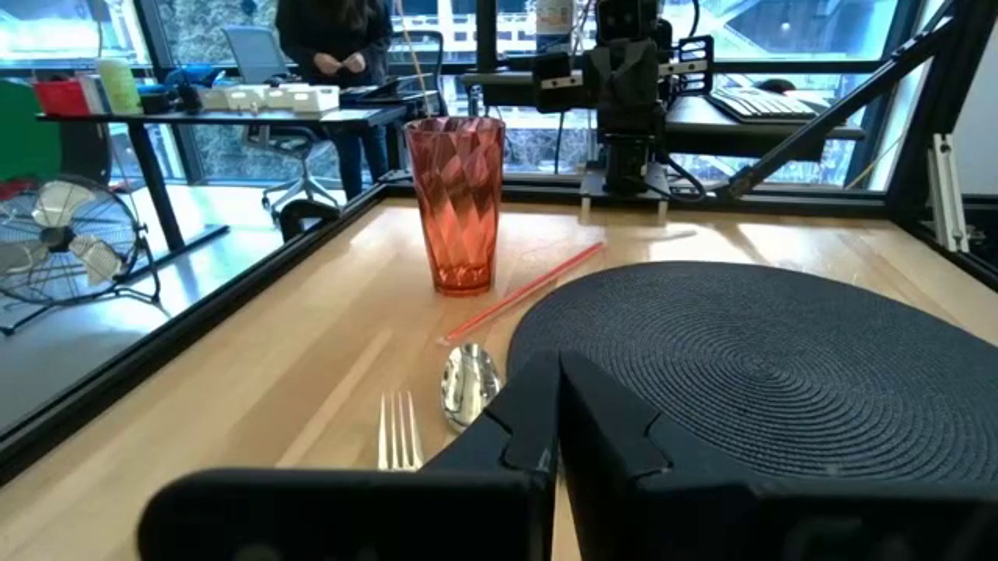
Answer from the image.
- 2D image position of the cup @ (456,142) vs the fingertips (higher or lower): higher
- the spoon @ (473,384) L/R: left
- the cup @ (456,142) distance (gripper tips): 368 mm
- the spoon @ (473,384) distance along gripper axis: 214 mm
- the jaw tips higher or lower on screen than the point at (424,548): higher
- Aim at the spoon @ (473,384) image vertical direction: down
